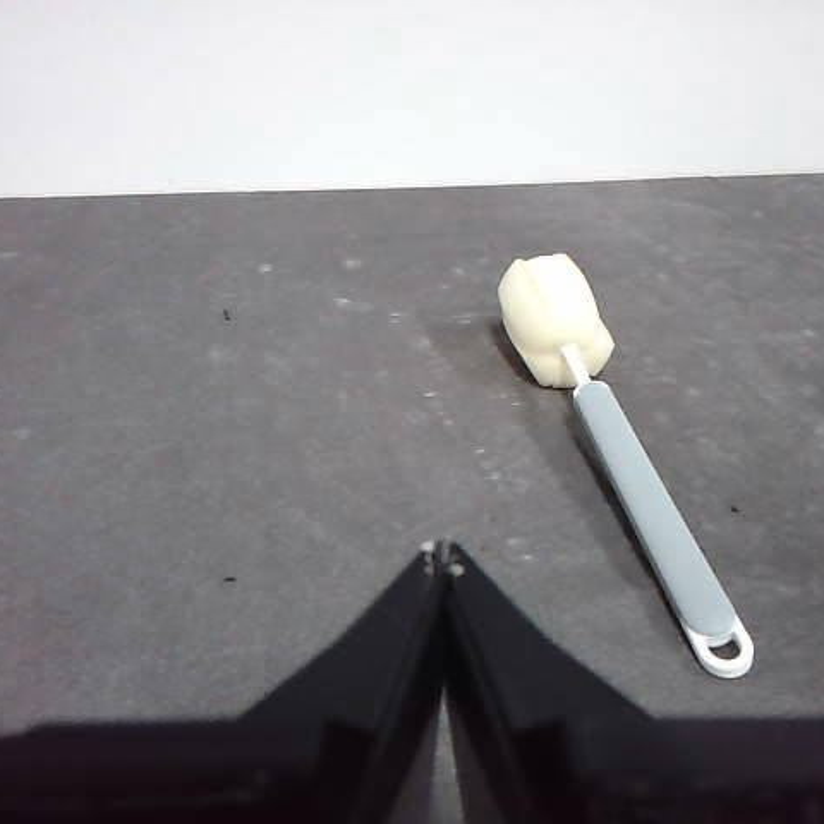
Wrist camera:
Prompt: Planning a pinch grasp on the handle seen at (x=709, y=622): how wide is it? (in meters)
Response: 0.019 meters

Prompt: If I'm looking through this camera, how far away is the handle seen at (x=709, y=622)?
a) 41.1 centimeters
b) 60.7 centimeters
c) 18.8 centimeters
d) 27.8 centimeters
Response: d

